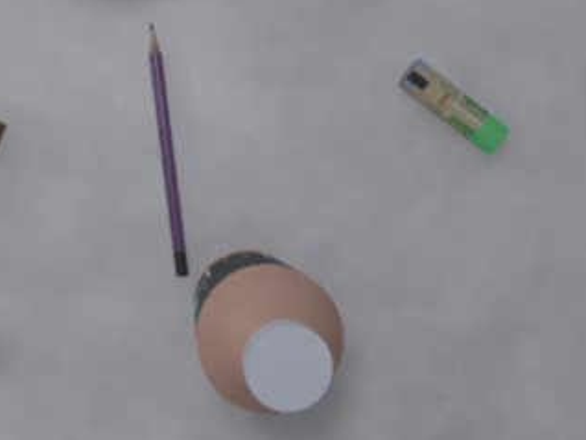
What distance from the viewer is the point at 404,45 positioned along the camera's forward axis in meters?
0.443

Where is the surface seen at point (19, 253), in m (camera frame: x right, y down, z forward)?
(-0.151, 0.018, 0.415)

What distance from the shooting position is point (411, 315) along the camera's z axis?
447 millimetres

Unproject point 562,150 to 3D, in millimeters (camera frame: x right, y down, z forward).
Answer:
(157, -40, 458)

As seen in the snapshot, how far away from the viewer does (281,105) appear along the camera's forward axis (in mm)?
434

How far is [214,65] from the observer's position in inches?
16.86

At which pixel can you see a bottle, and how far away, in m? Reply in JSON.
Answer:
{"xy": [273, 350], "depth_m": 0.257}

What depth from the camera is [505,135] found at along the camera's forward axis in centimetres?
43.4

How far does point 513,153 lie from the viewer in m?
0.454

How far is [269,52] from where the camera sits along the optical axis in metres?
0.433

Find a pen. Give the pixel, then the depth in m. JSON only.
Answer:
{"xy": [168, 155], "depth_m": 0.418}

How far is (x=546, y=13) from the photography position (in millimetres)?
455
